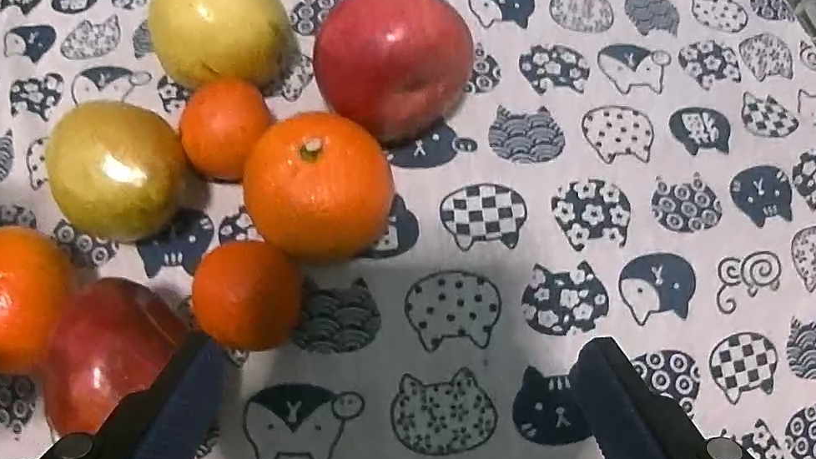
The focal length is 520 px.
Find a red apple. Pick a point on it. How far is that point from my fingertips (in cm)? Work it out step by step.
Where the fingertips would meet: at (404, 351), depth ~ 12.9 cm
Red apple: at (391, 47), depth ~ 20.1 cm
Ahead = object depth - fingertip depth = 20.1 - 12.9 = 7.2 cm
Right of the fingertips ~ -0.4 cm
Down from the fingertips ~ -10.2 cm
Straight-line distance = sqrt(ahead**2 + right**2 + down**2) = sqrt(7.2**2 + (-0.4)**2 + (-10.2)**2) = 12.5 cm
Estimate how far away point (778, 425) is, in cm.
18.1
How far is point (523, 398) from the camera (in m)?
0.200
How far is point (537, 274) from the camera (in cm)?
22.7
